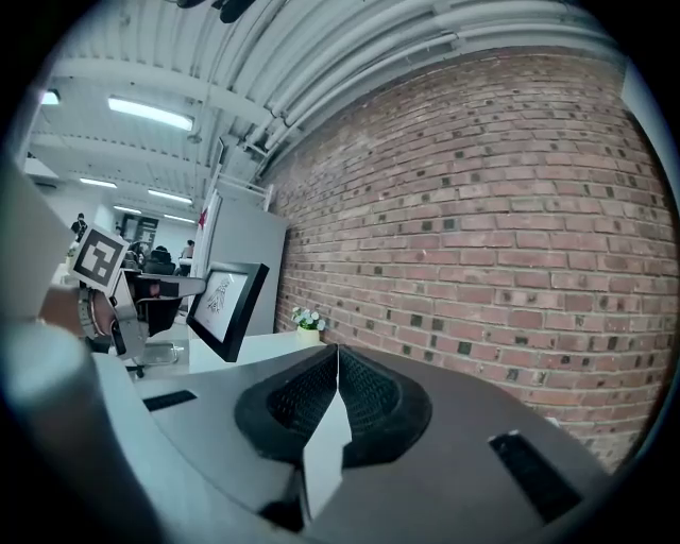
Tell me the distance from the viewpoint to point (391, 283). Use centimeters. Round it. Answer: From where the picture was taken, point (391, 283) is about 62 centimeters away.
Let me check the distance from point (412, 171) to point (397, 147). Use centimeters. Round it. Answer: Point (412, 171) and point (397, 147) are 19 centimeters apart.
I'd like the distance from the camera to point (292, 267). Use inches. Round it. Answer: The estimated depth of point (292, 267) from the camera is 44 inches.
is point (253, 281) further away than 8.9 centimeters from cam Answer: yes
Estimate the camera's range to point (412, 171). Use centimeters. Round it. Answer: The camera is separated from point (412, 171) by 59 centimeters.
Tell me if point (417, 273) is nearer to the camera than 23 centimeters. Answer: no
